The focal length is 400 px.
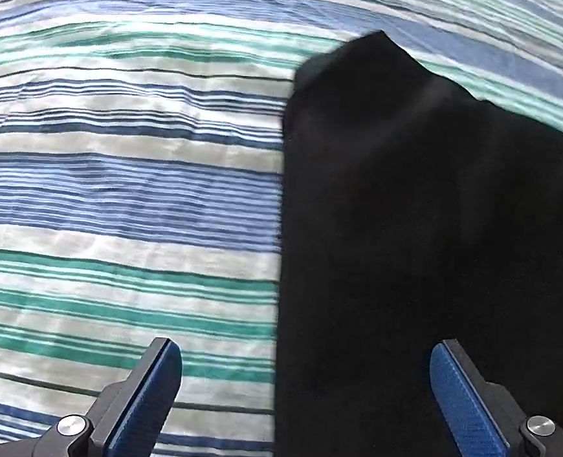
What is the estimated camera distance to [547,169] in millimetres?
204

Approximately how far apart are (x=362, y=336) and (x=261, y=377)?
0.163 feet

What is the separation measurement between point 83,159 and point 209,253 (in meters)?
0.099

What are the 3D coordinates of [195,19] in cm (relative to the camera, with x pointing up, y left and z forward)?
(17.2, 7.3, 29.3)

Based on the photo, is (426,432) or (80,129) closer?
(426,432)

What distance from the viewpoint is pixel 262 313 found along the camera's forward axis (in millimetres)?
188

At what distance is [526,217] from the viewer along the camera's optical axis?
0.194 metres

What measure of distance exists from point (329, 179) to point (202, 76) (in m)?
0.124

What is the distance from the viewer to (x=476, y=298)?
0.594ft

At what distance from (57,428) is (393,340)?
0.480 ft

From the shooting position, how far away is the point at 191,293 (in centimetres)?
18.7

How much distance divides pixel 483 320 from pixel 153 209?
18.1cm

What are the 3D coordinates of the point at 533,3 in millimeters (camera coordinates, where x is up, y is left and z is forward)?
(366, -395, 470)

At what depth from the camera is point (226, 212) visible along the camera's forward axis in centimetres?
21.2

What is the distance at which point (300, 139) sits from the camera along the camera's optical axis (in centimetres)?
21.6

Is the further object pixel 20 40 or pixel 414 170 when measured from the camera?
pixel 20 40

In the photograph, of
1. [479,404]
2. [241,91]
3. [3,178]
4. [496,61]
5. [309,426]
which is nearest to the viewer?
[479,404]

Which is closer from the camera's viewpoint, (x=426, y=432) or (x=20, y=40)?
(x=426, y=432)

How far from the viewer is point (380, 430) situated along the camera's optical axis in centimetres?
16.0

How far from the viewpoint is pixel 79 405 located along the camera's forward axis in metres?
0.150

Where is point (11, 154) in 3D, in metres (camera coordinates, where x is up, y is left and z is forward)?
(0.047, 0.170, 0.208)

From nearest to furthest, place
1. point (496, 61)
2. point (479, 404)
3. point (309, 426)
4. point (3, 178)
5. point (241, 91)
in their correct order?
point (479, 404) → point (309, 426) → point (3, 178) → point (241, 91) → point (496, 61)

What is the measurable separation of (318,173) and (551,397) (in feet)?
0.603
